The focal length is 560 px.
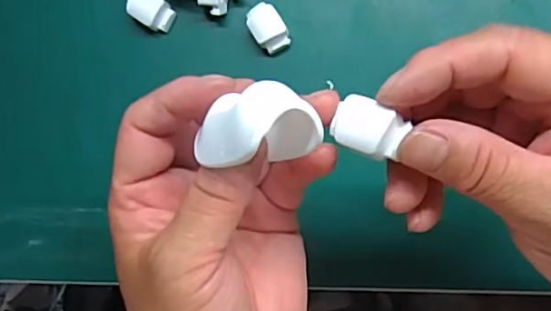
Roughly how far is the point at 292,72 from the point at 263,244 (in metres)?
0.119

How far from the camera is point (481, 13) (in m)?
0.291

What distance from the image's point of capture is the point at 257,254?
22.2 cm

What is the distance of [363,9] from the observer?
30.4 centimetres

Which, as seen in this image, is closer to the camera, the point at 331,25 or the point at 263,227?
the point at 263,227

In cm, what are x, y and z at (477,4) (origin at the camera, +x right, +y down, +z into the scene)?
(10.8, -8.1, 29.2)

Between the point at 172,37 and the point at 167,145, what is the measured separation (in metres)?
0.128

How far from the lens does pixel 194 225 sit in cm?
18.5

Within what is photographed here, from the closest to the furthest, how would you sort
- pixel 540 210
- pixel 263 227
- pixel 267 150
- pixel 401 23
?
pixel 540 210 < pixel 267 150 < pixel 263 227 < pixel 401 23

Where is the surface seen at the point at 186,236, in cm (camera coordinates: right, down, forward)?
(-2.9, 2.6, 18.4)

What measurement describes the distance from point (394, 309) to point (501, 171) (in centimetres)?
19.6

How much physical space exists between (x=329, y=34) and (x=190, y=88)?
0.135 meters

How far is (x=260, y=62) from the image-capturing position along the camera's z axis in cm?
31.1

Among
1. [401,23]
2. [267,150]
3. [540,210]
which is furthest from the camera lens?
[401,23]

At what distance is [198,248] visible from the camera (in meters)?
0.183

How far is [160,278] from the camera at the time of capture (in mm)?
182

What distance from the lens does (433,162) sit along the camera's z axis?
18.1 centimetres

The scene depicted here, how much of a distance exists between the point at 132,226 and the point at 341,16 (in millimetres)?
169

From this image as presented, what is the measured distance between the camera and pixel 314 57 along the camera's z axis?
0.309 m

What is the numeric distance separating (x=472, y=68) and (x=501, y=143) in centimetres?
2.7

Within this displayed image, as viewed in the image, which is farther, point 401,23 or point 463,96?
point 401,23

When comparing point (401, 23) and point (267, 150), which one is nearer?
point (267, 150)

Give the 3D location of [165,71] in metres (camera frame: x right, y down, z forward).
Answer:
(-0.065, -0.050, 0.326)
